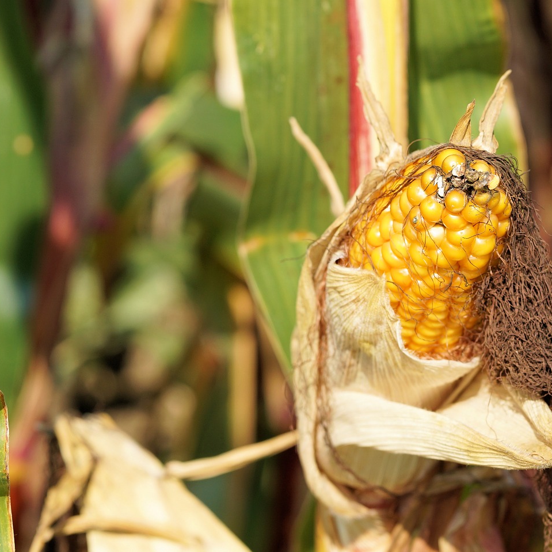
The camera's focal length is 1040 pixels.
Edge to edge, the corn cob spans 42 millimeters.
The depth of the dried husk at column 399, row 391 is 313 millimeters.
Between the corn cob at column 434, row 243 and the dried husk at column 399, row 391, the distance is 52 millimeters.
